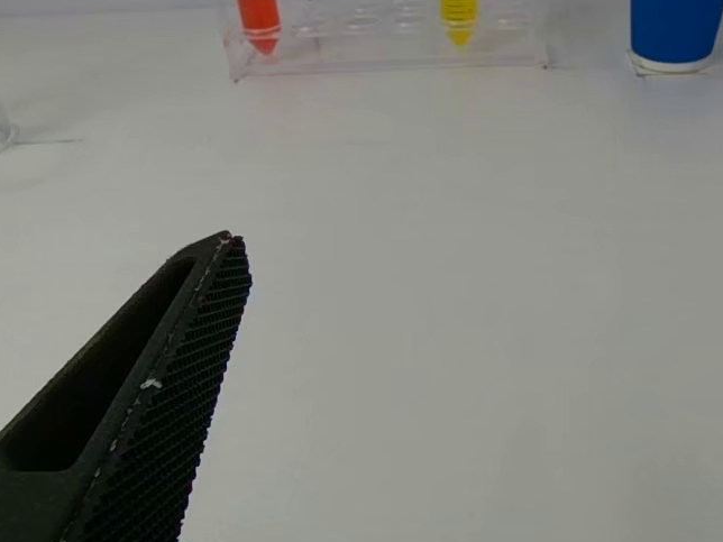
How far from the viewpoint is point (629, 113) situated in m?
0.452

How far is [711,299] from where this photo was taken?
1.007ft

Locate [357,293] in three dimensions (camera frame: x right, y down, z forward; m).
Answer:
(-0.001, 0.010, 0.342)

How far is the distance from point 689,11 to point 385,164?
0.231m

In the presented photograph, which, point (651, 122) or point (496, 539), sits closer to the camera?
point (496, 539)

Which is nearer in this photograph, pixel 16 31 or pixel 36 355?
pixel 36 355

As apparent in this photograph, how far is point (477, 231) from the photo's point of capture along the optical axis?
1.215 feet

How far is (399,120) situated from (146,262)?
18.6cm

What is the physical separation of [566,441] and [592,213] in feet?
0.502

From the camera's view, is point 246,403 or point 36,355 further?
point 36,355

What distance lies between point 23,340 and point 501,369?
0.212m

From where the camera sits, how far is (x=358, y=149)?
452mm

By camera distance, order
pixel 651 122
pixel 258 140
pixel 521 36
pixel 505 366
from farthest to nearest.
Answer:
1. pixel 521 36
2. pixel 258 140
3. pixel 651 122
4. pixel 505 366

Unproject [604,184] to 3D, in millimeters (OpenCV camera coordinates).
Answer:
(135, -48, 391)

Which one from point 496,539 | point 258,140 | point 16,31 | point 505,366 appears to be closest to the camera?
point 496,539

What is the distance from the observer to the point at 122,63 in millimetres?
611

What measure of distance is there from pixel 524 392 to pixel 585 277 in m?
0.078

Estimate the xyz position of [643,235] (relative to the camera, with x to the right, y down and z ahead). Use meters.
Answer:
(0.141, -0.018, 0.349)

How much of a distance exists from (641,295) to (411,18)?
319 millimetres

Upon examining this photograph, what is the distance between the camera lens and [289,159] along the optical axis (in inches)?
17.77

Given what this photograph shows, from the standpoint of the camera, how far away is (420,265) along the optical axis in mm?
354

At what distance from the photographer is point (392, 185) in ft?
1.359

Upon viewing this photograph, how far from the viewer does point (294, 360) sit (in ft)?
1.024
